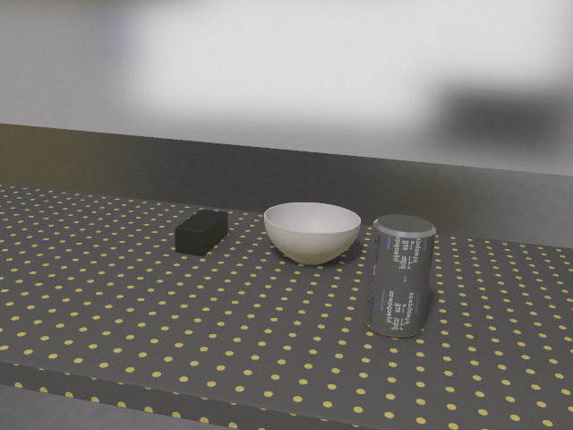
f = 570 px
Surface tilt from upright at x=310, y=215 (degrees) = 18
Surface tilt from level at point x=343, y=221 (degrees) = 72
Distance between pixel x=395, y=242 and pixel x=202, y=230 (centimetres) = 31.4
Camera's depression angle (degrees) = 18
